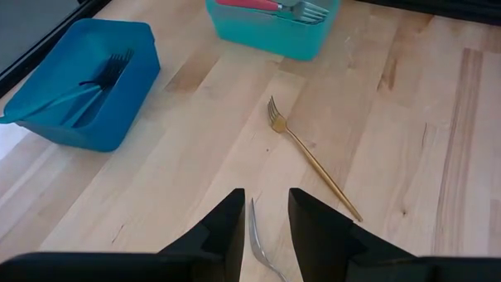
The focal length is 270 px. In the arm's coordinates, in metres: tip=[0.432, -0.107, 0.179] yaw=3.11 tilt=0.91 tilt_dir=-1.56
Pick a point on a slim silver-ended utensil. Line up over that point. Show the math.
Slim silver-ended utensil: at (257, 246)
Spot straight below the gripper: (261, 269)
Error right in the picture ≈ -0.003 m
Error up in the picture ≈ 0.022 m
Picture right, in the arm's axes = (cos(yaw), sin(yaw)) = (cos(3.11), sin(3.11)) = (-1.000, 0.032)
Picture up, in the arm's axes = (-sin(yaw), cos(yaw)) = (-0.032, -1.000)
Move = error right · picture right + error up · picture up = -0.003 · (-1.000, 0.032) + 0.022 · (-0.032, -1.000) = (0.002, -0.022) m
New position = tip + move = (0.432, -0.107) + (0.002, -0.022) = (0.434, -0.129) m
Distance to move = √(0.002² + (-0.022)²) = 0.022 m
Lined up to begin with (within 0.02 m)? 0.022 ≥ 0.02, so no
